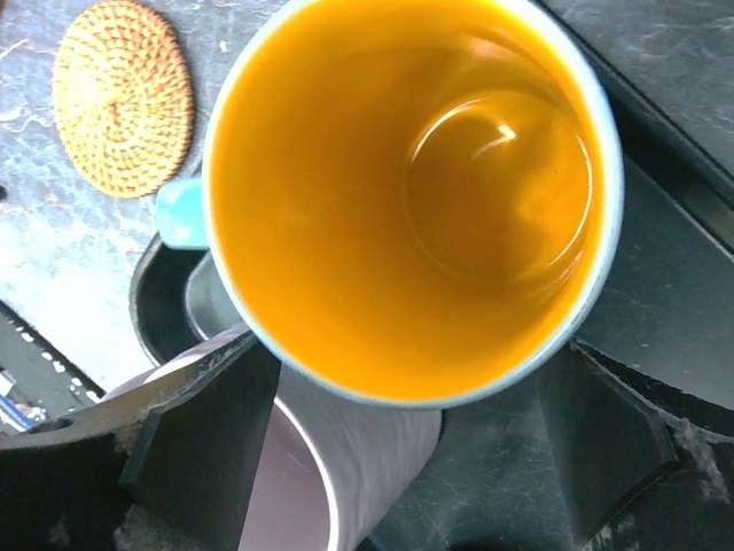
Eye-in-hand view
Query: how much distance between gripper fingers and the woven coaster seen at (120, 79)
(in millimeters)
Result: Something like 216 mm.
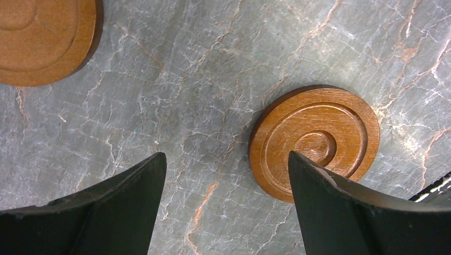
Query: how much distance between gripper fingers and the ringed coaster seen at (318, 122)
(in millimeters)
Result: Something like 82 mm.
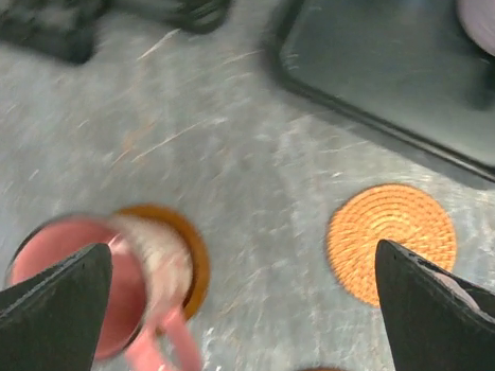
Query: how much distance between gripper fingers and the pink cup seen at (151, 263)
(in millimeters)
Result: Something like 130 mm.
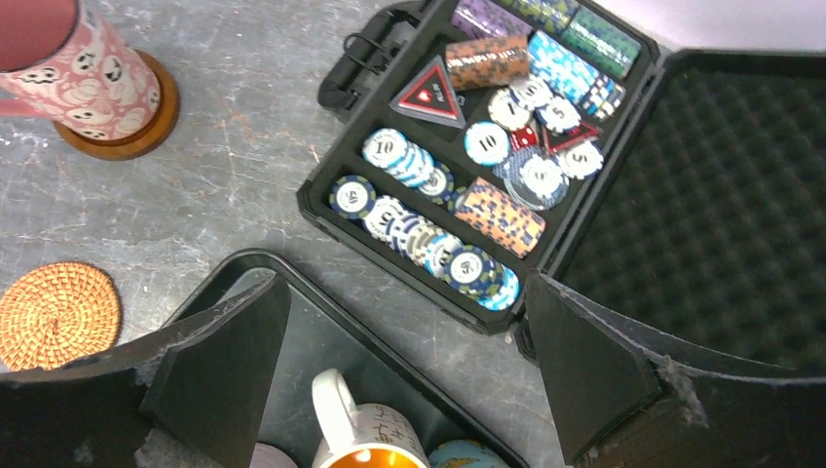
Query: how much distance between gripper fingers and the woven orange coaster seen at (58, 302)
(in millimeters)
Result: Something like 366 mm.
